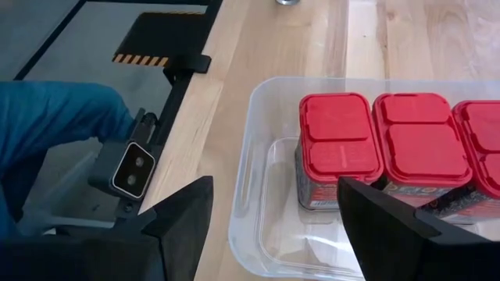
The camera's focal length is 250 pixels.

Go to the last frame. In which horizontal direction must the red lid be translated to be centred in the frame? left
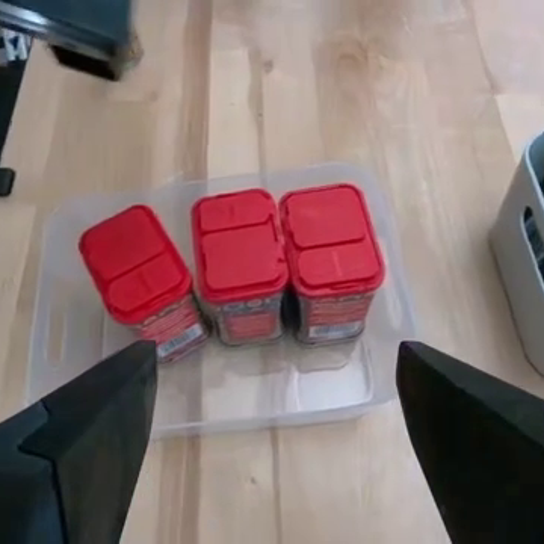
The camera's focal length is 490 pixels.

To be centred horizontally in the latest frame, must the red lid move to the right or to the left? right
